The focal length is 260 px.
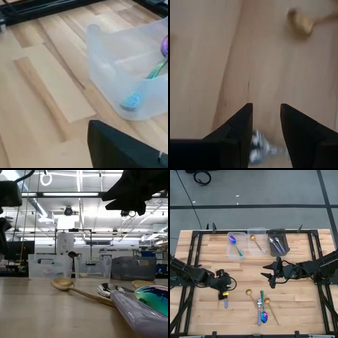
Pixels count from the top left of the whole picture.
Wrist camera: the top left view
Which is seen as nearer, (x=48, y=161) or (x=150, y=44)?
(x=48, y=161)

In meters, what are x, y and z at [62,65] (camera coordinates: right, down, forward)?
(-0.038, -0.033, 0.457)

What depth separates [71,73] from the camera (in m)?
0.441

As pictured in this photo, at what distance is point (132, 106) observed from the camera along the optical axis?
34.8cm

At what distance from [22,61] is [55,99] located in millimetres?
117

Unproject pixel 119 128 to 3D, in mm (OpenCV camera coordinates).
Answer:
(44, 57, 359)

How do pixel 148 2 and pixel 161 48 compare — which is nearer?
pixel 161 48

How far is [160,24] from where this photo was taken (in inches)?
19.19

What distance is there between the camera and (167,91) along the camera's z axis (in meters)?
0.339

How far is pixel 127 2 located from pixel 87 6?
8.9cm

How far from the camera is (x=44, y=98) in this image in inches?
15.54

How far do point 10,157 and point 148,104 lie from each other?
0.182 metres

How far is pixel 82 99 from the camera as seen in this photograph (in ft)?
1.297

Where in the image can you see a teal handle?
(157, 70)

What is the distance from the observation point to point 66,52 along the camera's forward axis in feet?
1.591

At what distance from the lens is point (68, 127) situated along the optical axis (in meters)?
0.355

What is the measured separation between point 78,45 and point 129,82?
0.202 m

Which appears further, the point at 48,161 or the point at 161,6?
the point at 161,6
